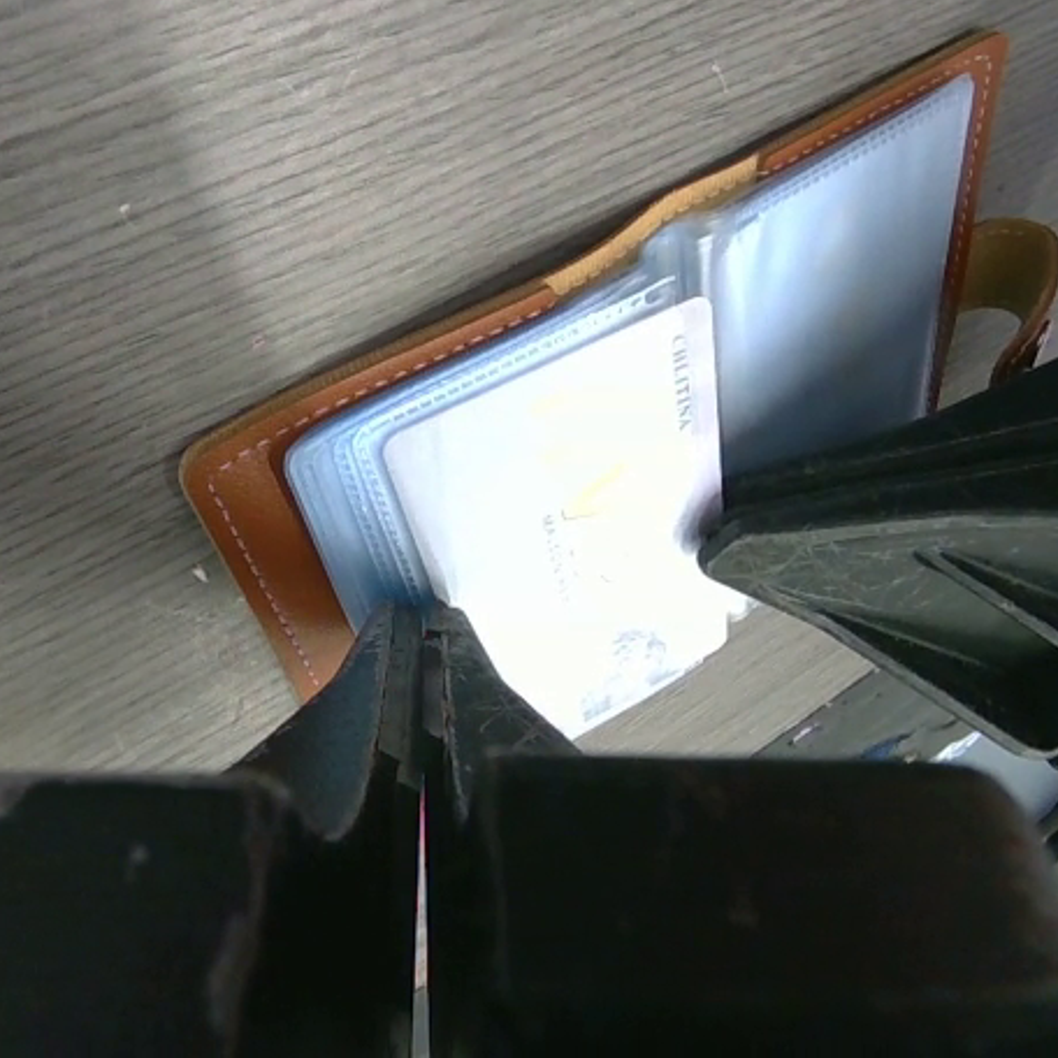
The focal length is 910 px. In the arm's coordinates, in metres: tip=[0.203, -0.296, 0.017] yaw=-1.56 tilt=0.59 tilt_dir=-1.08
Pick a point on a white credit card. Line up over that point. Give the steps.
White credit card: at (555, 495)
Where the gripper would land: (392, 590)
Gap right in the picture ≈ 0.024 m
Gap up in the picture ≈ 0.018 m
Picture right, in the arm's axes = (cos(yaw), sin(yaw)) = (cos(-1.56), sin(-1.56)) = (0.011, -1.000)
Picture up, in the arm's axes = (-sin(yaw), cos(yaw)) = (1.000, 0.011)
Move = gap right × picture right + gap up × picture up = 0.024 × (0.011, -1.000) + 0.018 × (1.000, 0.011) = (0.018, -0.024) m
Goal = tip + move = (0.203, -0.296) + (0.018, -0.024) = (0.221, -0.320) m
Length of the move = √(0.018² + (-0.024)²) = 0.030 m
Lined up to begin with (within 0.02 m)? 0.030 ≥ 0.02, so no
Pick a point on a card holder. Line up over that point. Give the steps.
Card holder: at (235, 476)
Where the gripper would land: (392, 590)
Gap right in the picture ≈ -0.026 m
Gap up in the picture ≈ 0.033 m
Picture right, in the arm's axes = (cos(yaw), sin(yaw)) = (cos(-1.56), sin(-1.56)) = (0.011, -1.000)
Picture up, in the arm's axes = (-sin(yaw), cos(yaw)) = (1.000, 0.011)
Move = gap right × picture right + gap up × picture up = -0.026 × (0.011, -1.000) + 0.033 × (1.000, 0.011) = (0.033, 0.026) m
Goal = tip + move = (0.203, -0.296) + (0.033, 0.026) = (0.236, -0.270) m
Length of the move = √(0.033² + 0.026²) = 0.042 m
Lined up to begin with (within 0.02 m)? 0.042 ≥ 0.02, so no
